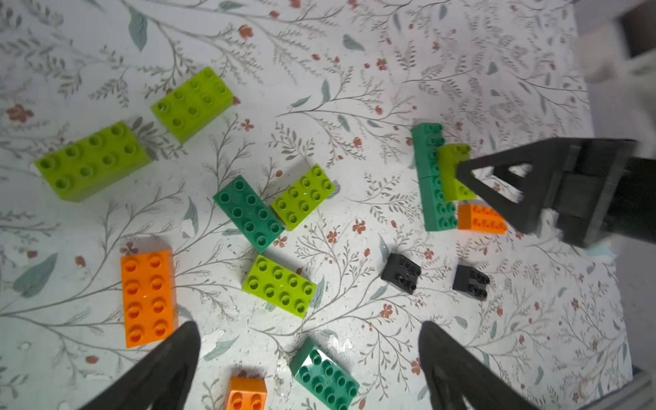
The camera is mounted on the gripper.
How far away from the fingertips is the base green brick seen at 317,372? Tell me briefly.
The base green brick seen at 317,372 lies roughly 15.3 cm from the fingertips.
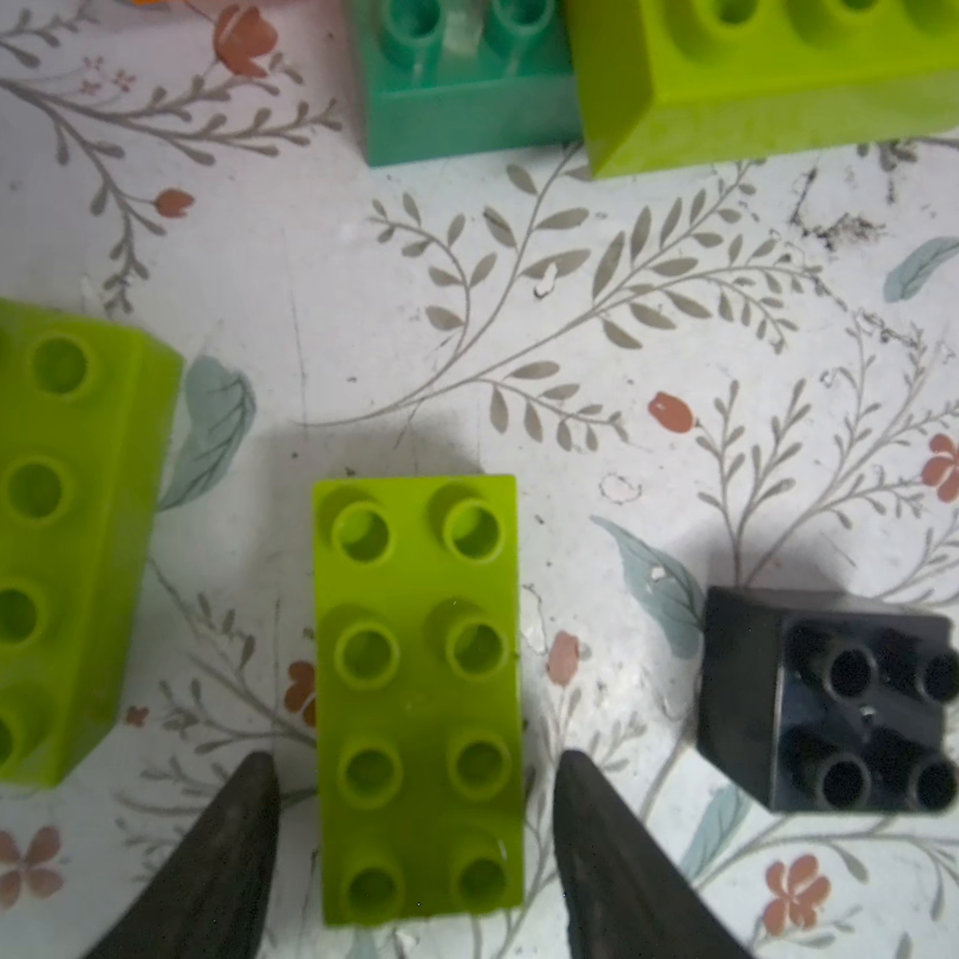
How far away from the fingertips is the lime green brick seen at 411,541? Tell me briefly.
The lime green brick seen at 411,541 lies roughly 4.4 cm from the fingertips.
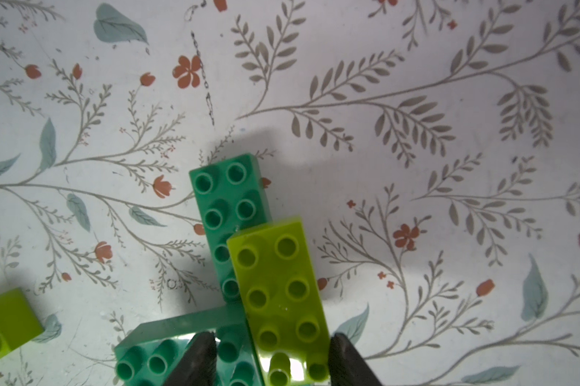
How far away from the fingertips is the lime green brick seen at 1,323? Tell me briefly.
The lime green brick seen at 1,323 lies roughly 16.5 cm from the fingertips.
